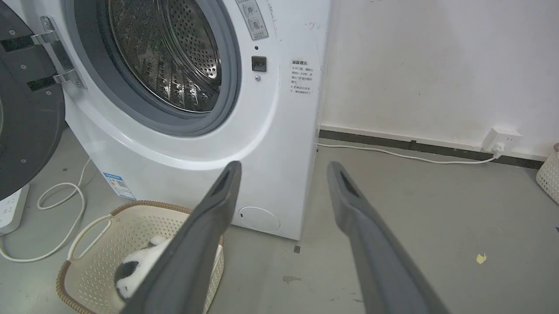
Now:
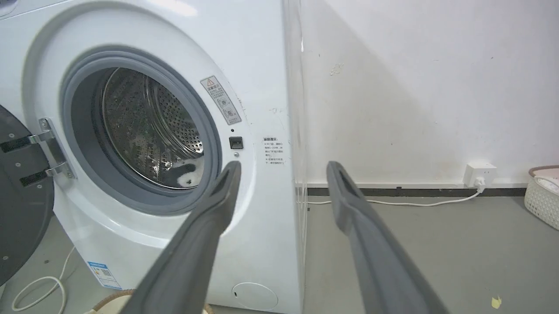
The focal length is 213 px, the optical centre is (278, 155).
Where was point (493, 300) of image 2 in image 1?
[479, 256]
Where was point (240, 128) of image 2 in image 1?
[265, 46]
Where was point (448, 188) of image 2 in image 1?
[463, 149]
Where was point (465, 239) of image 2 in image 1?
[466, 199]
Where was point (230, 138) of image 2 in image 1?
[253, 58]
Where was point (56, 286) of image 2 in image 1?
[76, 191]
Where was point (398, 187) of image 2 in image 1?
[412, 141]
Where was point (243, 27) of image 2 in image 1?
out of view
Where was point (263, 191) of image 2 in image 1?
[283, 123]
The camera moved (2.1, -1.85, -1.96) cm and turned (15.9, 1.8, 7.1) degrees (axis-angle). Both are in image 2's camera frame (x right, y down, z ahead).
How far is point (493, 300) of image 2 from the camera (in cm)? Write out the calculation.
In image 1: (479, 256)
Lens distortion: too large to triangulate
Depth by eye ≈ 50.9 cm
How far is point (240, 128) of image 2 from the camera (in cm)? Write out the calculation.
In image 1: (265, 46)
Lens distortion: small
Without the rotation = (265, 46) rotated by (-15.9, -1.8, -7.1) degrees = (251, 115)
Parallax in y = 115 - 128 = -13 px
Pixels from centre = 115 - 155 = -40 px
Depth = (focal length × move down - pixels from centre × move ahead) / parallax = (213 × (-1.85) - (-40) × (-1.96)) / (-13) = (-394.05 - 78.4) / (-13) = -472.45 / (-13) = 36.3 cm
